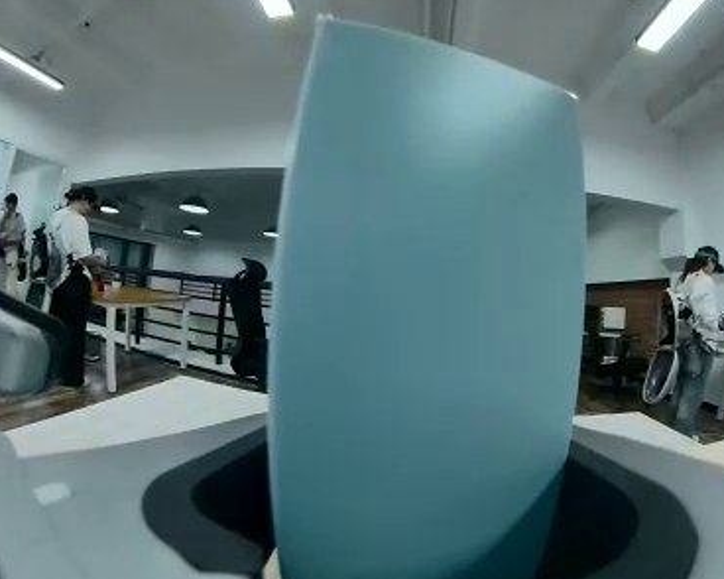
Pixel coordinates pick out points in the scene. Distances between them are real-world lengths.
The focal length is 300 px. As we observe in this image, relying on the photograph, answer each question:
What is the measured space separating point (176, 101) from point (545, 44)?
4183 mm

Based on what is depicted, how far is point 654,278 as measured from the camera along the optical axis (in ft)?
8.076

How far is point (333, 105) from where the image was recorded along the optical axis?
0.063 metres

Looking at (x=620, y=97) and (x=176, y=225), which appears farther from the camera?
(x=176, y=225)

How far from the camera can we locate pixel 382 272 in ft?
0.209

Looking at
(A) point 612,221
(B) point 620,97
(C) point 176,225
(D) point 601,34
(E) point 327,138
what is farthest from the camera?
(C) point 176,225

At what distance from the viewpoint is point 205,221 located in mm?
4831

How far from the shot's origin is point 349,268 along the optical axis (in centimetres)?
6.4

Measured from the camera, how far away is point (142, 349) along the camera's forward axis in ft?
10.192

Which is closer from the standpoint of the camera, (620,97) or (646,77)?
(646,77)

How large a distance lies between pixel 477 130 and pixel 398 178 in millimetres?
25

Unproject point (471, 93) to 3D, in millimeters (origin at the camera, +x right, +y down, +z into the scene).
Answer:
(27, -51, 64)

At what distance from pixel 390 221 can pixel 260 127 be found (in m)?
3.430

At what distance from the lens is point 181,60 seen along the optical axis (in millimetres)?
2942

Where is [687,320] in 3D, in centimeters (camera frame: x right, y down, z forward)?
(220.1, 25.0, 131.7)

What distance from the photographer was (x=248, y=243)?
4.710 m

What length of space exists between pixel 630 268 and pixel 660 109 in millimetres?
2007

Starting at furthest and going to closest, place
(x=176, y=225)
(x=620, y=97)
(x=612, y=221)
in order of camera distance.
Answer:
(x=176, y=225) > (x=612, y=221) > (x=620, y=97)

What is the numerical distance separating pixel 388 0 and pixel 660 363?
12.420ft

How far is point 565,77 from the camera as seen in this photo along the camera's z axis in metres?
2.205

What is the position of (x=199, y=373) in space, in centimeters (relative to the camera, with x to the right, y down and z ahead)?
(-163.1, 83.2, 283.2)

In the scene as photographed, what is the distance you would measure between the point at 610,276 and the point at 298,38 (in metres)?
4.985

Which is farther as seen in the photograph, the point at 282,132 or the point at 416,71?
the point at 282,132
